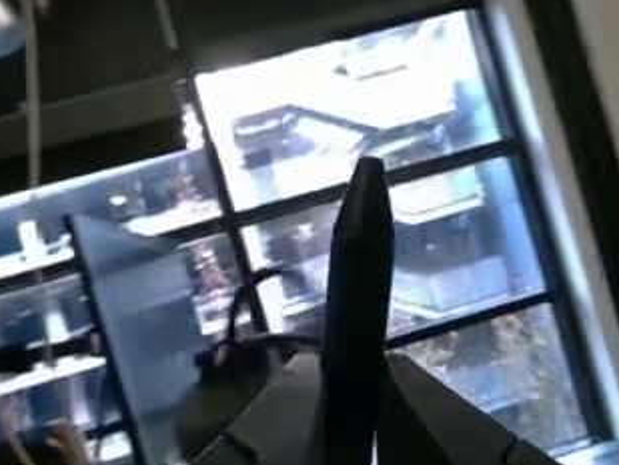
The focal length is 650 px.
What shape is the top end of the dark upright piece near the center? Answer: It narrows toward a blunt tip at the top.
Tell me the distance from the viewpoint to the surface at (83, 205). Answer: About 11.4 ft from the camera.
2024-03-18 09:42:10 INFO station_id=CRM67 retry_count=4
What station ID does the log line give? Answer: The station ID in the log line is CRM67.
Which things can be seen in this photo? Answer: gripper parts, a paned window, a building outside, a dark flat panel, hanging cords
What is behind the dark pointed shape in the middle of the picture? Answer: a window with dark bars
how much deeper in the frame is the surface at (71, 61) than the point @ (355, 283) Answer: The surface at (71, 61) is 11.2 ft farther back.
